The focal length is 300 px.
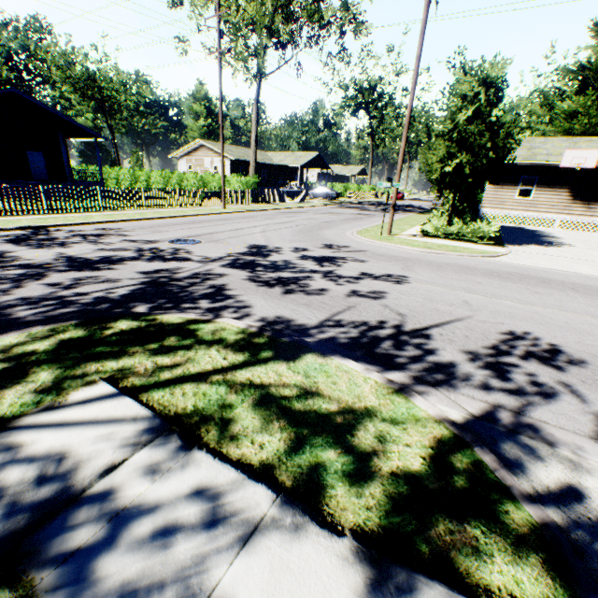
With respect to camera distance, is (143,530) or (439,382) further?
(439,382)

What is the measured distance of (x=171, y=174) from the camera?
3030 cm

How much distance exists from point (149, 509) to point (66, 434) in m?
1.12

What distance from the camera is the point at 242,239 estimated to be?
37.4 ft

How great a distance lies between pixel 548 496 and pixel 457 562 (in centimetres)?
110

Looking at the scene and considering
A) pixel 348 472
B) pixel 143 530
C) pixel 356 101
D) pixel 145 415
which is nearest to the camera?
pixel 143 530

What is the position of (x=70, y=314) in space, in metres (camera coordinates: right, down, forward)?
(-3.64, 0.25, 4.77)

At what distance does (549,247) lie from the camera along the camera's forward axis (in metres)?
14.4

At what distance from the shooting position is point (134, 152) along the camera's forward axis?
233 feet

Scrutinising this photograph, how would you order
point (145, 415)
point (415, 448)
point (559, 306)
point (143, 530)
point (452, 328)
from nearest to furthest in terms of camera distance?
point (143, 530), point (415, 448), point (145, 415), point (452, 328), point (559, 306)

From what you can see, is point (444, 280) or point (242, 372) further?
point (444, 280)

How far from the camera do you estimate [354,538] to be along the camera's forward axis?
192cm

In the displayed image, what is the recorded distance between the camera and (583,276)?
9.24m

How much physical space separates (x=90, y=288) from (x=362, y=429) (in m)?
5.77

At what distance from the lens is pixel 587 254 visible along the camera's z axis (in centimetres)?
1309

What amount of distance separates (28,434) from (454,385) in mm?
4311

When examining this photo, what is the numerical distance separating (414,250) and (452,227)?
3539mm

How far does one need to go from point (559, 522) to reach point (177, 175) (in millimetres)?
33688

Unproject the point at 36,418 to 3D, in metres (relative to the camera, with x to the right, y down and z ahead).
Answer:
(-2.35, 1.07, 2.68)

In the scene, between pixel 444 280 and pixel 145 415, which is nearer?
pixel 145 415

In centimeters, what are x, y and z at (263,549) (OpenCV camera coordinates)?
(-21, 154, 183)

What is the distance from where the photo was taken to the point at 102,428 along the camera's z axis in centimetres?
262

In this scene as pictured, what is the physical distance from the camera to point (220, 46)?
688 inches
